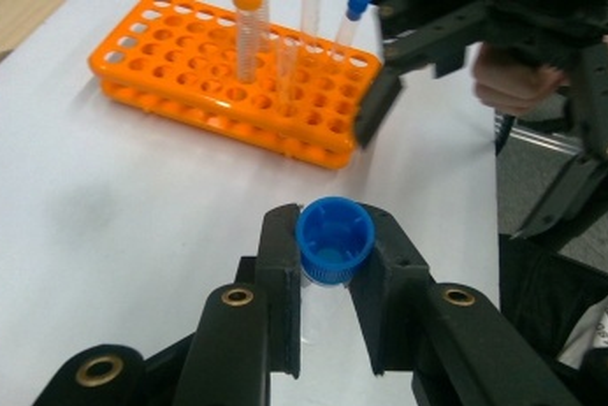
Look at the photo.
Q: If the two vertical halves of the frame changed places, would the part of the orange rack seen at (181,78) be found to the right of the centre line?
A: Yes.
Q: If the camera rolled a full turn around its lens axis, which side of the image would the orange rack seen at (181,78) be on, right or left?
A: Left.
